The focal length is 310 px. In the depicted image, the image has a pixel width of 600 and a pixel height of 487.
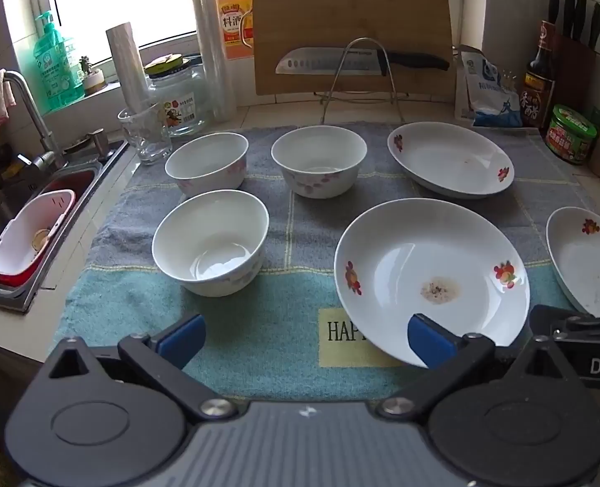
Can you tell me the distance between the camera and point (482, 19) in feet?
1.368

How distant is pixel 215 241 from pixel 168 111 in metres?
0.321

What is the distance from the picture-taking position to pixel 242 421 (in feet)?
0.178

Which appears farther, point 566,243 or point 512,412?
point 566,243

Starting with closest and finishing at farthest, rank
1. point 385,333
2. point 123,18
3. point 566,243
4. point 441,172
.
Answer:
point 385,333 → point 566,243 → point 441,172 → point 123,18

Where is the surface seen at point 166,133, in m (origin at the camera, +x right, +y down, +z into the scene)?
(-0.220, -0.179, 0.453)

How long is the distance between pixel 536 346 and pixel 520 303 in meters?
0.183

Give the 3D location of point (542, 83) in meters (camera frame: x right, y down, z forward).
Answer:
(0.446, -0.298, 0.385)

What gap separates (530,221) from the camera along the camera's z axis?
0.307m

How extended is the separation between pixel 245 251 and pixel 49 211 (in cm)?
47.0

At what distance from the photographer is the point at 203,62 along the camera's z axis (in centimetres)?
46.0

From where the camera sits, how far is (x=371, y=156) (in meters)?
0.411

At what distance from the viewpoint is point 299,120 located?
50.9 cm

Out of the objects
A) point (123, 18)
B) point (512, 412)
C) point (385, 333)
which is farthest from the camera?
point (123, 18)

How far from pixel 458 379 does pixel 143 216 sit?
0.396 metres

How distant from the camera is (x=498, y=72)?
433 millimetres

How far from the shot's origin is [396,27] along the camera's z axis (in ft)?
1.353

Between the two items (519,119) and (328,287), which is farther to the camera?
(519,119)

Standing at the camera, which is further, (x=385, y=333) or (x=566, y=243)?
(x=566, y=243)

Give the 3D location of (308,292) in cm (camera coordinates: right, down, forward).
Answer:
(0.7, 4.3, 27.3)

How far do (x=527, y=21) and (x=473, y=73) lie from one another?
21.6cm

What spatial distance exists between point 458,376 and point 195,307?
0.800 ft

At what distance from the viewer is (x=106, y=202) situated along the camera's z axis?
1.336 ft
